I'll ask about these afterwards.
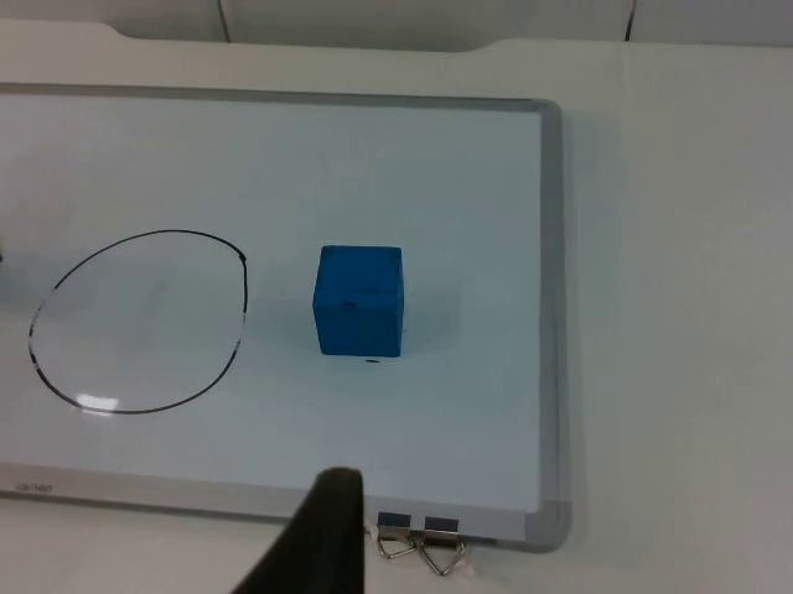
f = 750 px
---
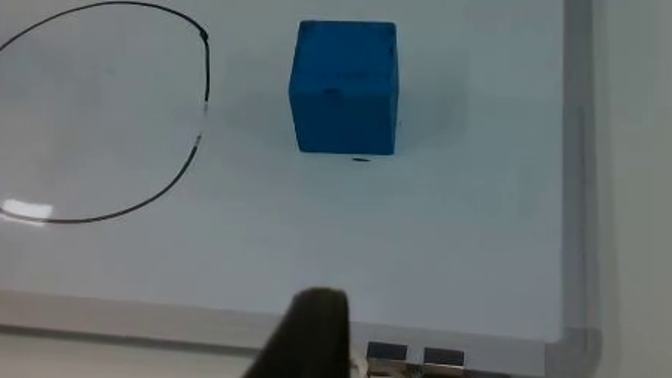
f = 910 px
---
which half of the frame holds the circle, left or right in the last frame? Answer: Left.
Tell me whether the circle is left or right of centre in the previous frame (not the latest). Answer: Left.
